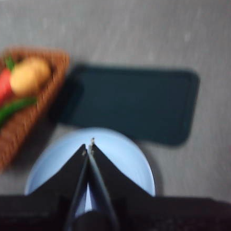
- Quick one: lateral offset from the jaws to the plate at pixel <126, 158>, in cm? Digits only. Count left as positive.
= -6
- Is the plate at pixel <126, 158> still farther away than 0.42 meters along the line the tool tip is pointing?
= No
